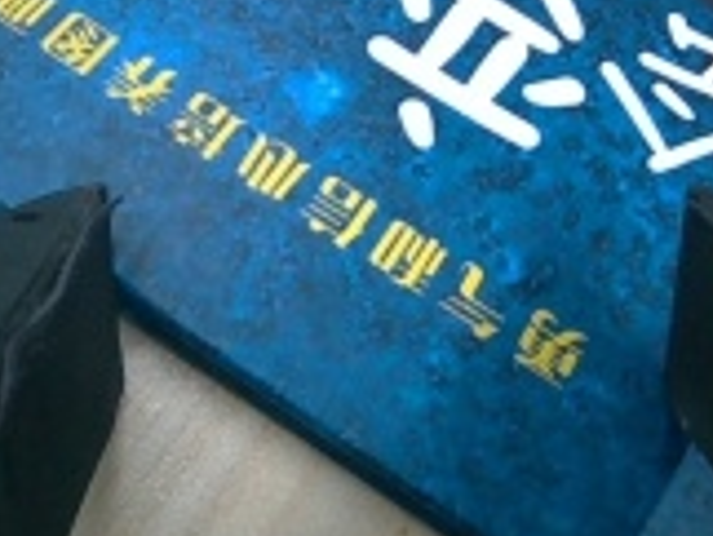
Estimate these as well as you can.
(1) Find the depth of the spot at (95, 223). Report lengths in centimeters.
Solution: In camera coordinates, the spot at (95, 223) has a depth of 8.5 centimeters.
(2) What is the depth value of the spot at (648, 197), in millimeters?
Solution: In camera coordinates, the spot at (648, 197) has a depth of 118 millimeters.
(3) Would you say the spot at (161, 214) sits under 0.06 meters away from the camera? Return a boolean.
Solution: false
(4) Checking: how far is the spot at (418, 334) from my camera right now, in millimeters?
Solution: The estimated depth of the spot at (418, 334) from the camera is 98 millimeters.
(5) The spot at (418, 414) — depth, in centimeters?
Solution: Relative to the camera, the spot at (418, 414) sits at a depth of 9.5 centimeters.
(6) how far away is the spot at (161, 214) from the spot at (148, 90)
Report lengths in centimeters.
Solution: The actual distance between the spot at (148, 90) and the spot at (161, 214) is close to 1.5 centimeters.
